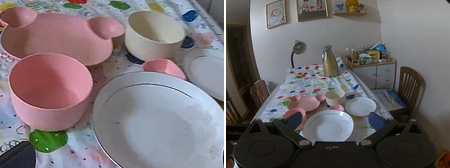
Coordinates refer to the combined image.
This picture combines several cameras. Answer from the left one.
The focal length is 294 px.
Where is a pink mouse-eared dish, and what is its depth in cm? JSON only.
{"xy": [59, 38], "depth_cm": 55.3}
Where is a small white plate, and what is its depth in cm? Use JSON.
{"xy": [219, 75], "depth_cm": 57.2}
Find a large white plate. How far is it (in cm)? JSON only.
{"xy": [160, 126], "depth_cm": 44.1}
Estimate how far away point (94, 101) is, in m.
0.41
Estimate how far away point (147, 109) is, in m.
0.46
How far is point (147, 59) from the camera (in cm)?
54.3
